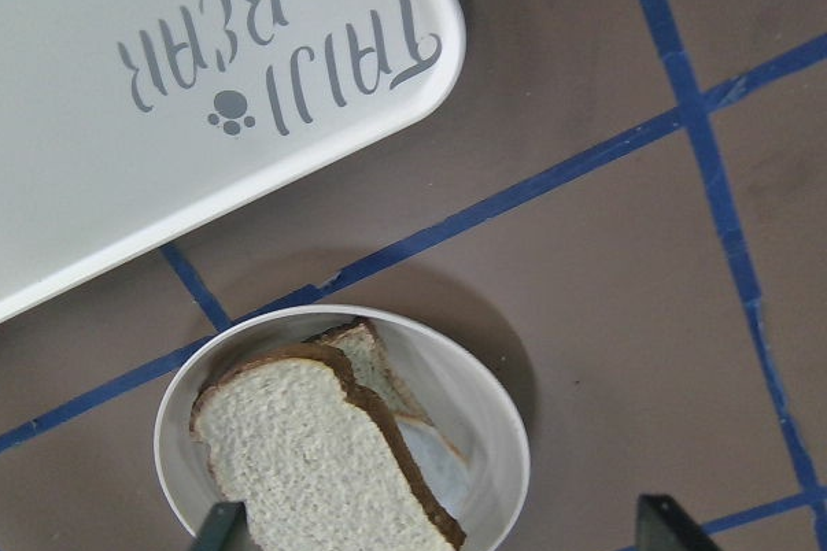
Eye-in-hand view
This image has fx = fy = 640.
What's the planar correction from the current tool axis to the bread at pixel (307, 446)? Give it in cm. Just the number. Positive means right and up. [-5.4, -4.1]
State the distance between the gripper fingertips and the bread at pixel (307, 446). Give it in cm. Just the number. 16.9
